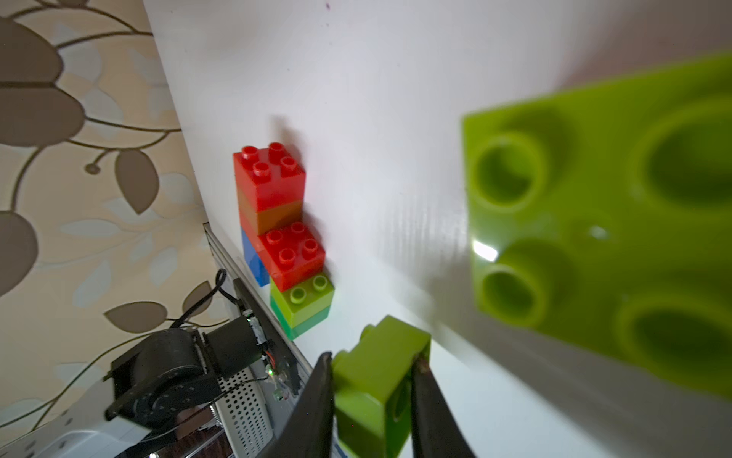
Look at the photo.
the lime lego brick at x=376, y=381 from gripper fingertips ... 1.2 cm
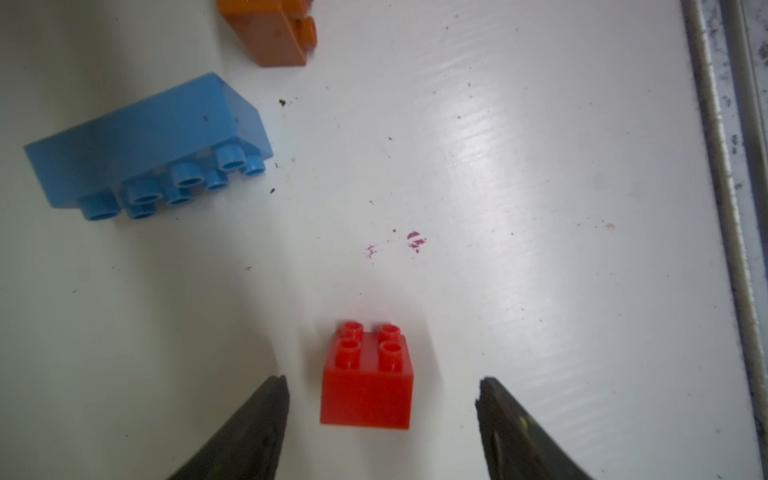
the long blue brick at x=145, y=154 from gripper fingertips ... 10.6 cm
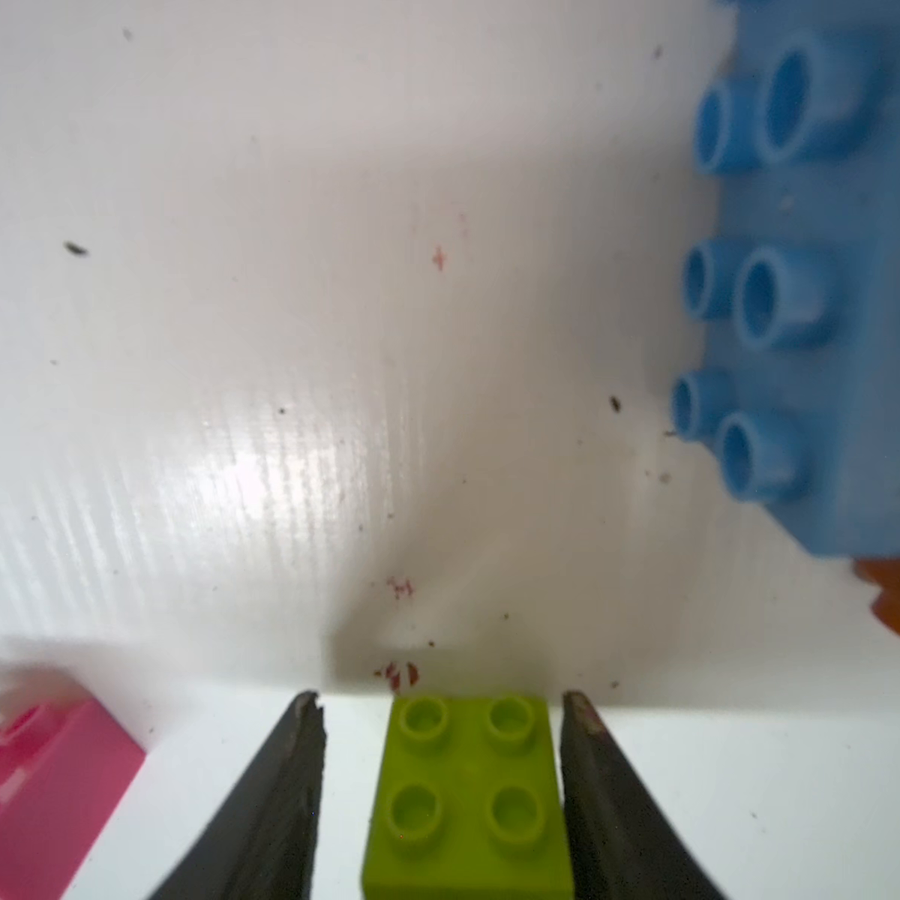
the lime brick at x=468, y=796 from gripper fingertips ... 1.9 cm
